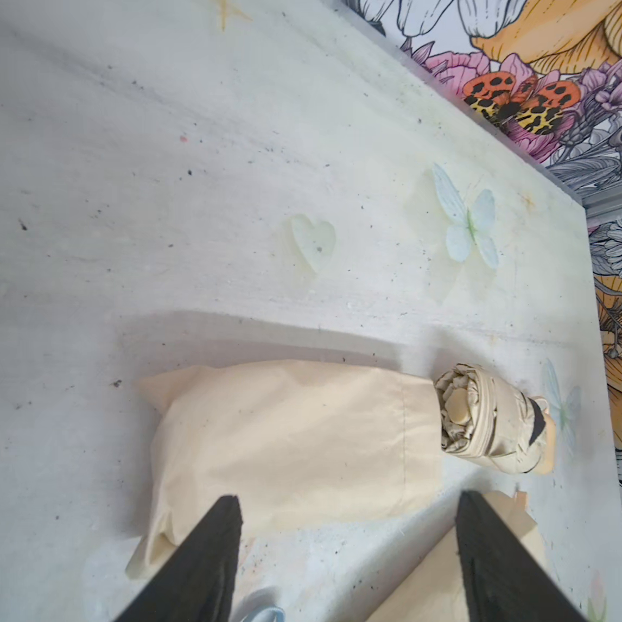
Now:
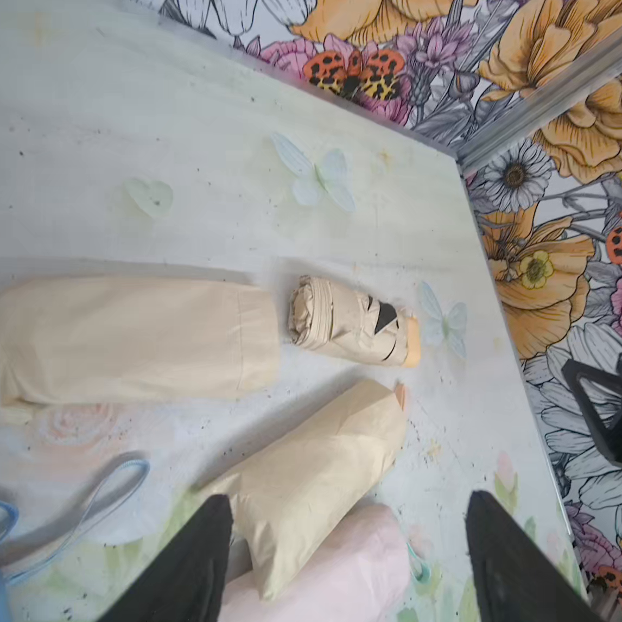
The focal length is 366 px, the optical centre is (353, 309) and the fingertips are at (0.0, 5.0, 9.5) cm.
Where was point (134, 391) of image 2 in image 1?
[289, 527]
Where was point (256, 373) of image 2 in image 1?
[415, 497]
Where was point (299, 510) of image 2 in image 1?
out of view
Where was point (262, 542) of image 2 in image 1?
out of view
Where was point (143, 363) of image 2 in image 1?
[302, 487]
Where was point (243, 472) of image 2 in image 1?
out of view
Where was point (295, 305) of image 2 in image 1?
[446, 398]
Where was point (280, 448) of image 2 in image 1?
[428, 603]
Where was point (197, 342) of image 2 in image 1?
[359, 457]
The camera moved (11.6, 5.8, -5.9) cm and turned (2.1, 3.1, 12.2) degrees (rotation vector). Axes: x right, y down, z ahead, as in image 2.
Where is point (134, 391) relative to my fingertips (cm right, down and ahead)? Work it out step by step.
Match in image 1: (289, 527)
Lens distortion: small
Without the rotation = (289, 527) rotated by (-2.1, -3.1, -12.2) degrees = (317, 558)
Shift in x = 317 - 134 = 183 px
Pixels from centre = 317 - 353 = -36 px
Depth = (focal length * move right - pixels from centre * move ahead) / shift = (366 * 11.6 - (-36) * (-5.9)) / 183 = (4245.6 - 212.4) / 183 = 4033.2 / 183 = 22.0 cm
Right of the camera: about -13.2 cm
Down from the camera: about 4.6 cm
From the fingertips = (right, down, depth) - fingertips = (-13.2, 4.6, 22.0) - (0.0, 5.0, 9.5) = (-13.2, -0.4, 12.5) cm
Between the fingers? no
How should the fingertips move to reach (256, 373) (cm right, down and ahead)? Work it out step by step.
Match in image 1: (415, 497)
Lens distortion: small
Without the rotation = (415, 497) rotated by (-2.1, -3.1, -12.2) degrees = (436, 497)
Shift in x = 436 - 256 = 180 px
Pixels from centre = 436 - 353 = 83 px
Depth = (focal length * move right - pixels from centre * move ahead) / shift = (366 * 11.6 - 83 * (-5.9)) / 180 = (4245.6 - (-489.7)) / 180 = 4735.3 / 180 = 26.3 cm
Right of the camera: about -7.0 cm
Down from the camera: about 4.3 cm
From the fingertips = (right, down, depth) - fingertips = (-7.0, 4.3, 26.3) - (0.0, 5.0, 9.5) = (-7.0, -0.7, 16.8) cm
Between the fingers? no
